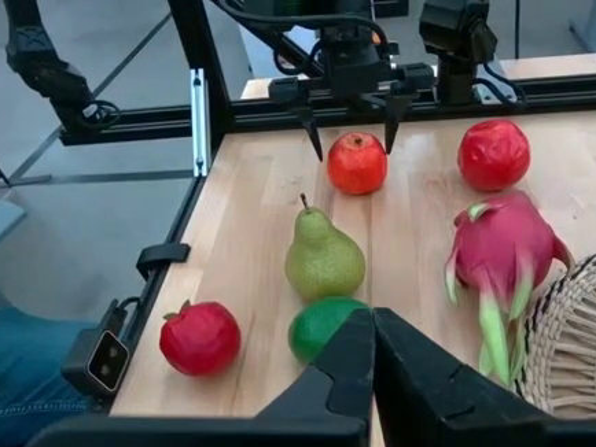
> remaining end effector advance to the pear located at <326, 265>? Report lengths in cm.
Close to 27.7 centimetres.
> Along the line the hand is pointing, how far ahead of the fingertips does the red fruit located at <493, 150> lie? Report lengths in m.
Still 0.402 metres.
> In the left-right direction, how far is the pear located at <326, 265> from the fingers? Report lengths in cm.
It's 1.1 centimetres to the left.
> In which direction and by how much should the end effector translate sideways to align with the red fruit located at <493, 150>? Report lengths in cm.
Looks like 17.3 centimetres to the right.
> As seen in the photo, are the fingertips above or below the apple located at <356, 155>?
The fingertips appear below the apple located at <356, 155> in the photo.
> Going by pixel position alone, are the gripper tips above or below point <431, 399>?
The gripper tips appear above point <431, 399> in the shot.
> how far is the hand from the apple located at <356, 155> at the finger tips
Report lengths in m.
Around 0.427 metres to the apple located at <356, 155>.
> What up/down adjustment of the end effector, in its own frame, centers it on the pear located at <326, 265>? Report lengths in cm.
Move the gripper 9.9 centimetres down.
